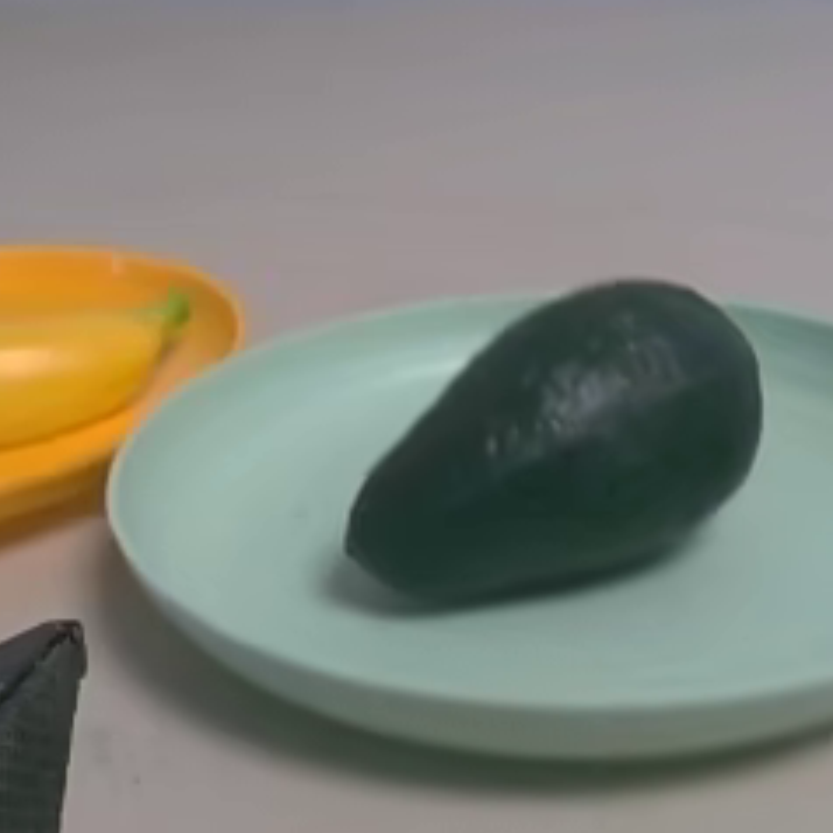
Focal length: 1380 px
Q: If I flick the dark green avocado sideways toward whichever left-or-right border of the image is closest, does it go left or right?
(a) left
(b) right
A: (b) right
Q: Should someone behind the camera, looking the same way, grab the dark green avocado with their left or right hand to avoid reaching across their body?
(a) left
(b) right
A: (b) right
